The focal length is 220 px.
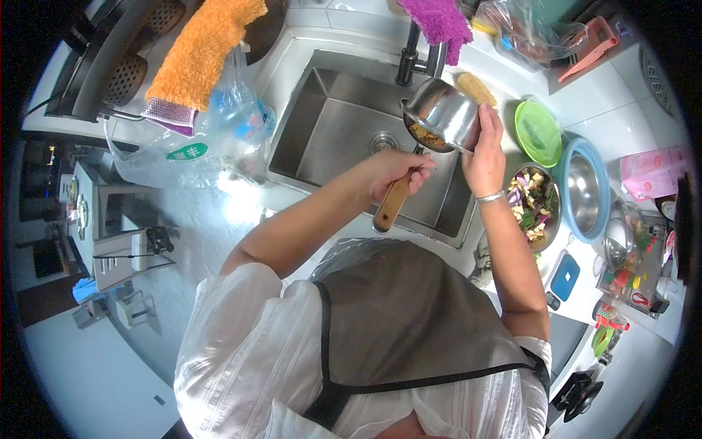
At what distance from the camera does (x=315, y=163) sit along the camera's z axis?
801 millimetres

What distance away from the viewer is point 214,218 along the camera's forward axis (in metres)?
1.569

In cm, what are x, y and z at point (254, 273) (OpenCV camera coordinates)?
(-10.9, 5.1, 23.6)

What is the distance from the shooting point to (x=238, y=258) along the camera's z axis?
30.8 cm

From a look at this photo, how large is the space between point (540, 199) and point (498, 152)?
0.325 m

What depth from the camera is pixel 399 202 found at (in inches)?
11.92

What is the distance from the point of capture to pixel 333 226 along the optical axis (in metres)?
0.328

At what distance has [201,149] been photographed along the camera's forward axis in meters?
0.360

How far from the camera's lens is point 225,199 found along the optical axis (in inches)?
60.67

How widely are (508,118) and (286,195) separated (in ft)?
2.361

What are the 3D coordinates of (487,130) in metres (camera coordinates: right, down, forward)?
(0.210, -0.150, 0.270)

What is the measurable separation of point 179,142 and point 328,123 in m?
0.576

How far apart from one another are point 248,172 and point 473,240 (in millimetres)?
633

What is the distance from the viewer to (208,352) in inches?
5.43

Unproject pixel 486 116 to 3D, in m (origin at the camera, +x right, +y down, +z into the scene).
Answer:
(0.210, -0.174, 0.266)

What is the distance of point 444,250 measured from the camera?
1.813ft
